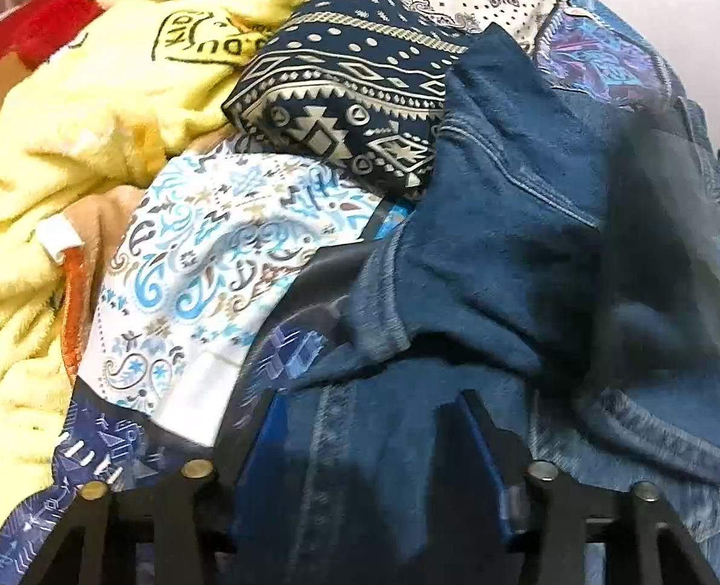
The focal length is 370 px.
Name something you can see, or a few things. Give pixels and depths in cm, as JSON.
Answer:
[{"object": "dark patterned cloth", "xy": [343, 90], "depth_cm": 17.4}, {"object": "jacket", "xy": [519, 253], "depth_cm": 15.3}]

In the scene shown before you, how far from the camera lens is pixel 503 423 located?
0.12 meters

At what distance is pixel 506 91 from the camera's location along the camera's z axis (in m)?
0.18

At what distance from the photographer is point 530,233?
160 mm

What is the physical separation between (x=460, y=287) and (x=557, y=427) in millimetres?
67

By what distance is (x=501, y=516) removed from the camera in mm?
64

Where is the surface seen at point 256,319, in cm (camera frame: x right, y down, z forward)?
(-4.2, 1.1, 14.9)

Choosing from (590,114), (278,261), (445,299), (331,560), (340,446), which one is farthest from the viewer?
(590,114)

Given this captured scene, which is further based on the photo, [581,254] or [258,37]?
[258,37]

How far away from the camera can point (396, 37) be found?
0.729 ft

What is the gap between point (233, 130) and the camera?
0.652 feet

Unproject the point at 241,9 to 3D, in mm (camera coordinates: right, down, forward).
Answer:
(-90, -214, 211)

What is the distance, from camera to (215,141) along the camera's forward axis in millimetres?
195

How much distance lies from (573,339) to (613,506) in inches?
3.34

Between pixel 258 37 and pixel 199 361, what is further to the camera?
pixel 258 37

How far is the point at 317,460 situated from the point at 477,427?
0.06m

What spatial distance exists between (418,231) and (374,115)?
7.7 centimetres

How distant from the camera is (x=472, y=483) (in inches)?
3.51
